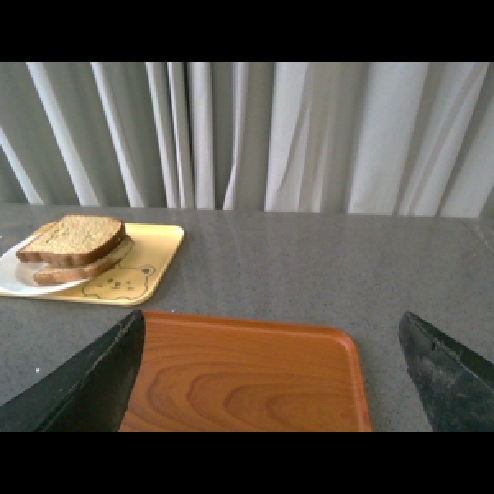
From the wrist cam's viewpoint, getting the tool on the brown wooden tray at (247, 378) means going down.
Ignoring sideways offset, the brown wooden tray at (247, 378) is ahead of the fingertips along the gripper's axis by 15 centimeters.
